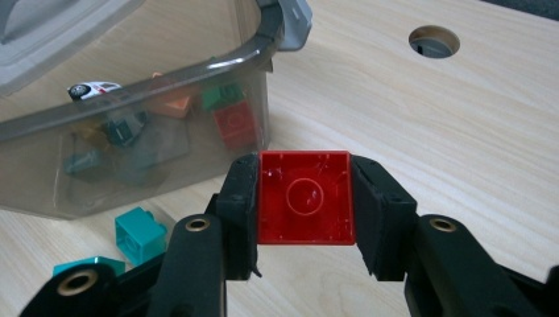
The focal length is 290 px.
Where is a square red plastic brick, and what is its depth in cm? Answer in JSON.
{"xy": [305, 192], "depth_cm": 9.6}
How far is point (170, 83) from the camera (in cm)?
12.4
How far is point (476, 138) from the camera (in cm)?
24.0
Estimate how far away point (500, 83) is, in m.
0.263
